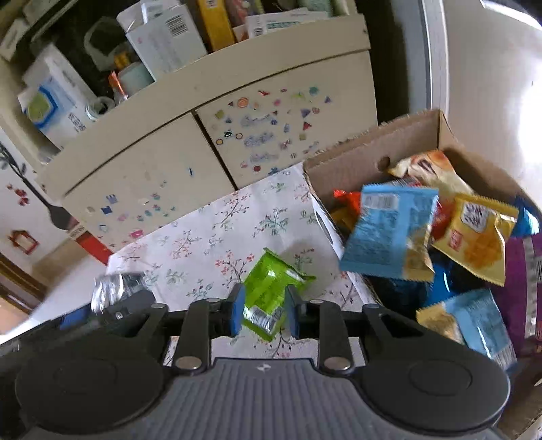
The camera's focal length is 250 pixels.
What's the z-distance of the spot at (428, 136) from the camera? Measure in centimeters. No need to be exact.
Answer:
24 centimeters
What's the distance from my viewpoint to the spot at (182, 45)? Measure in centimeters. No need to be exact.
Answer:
22 centimeters
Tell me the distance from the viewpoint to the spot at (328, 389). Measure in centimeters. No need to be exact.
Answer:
5 centimeters
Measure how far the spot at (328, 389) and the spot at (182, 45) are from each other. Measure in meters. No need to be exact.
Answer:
0.33 meters
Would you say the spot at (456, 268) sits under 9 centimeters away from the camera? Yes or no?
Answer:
No
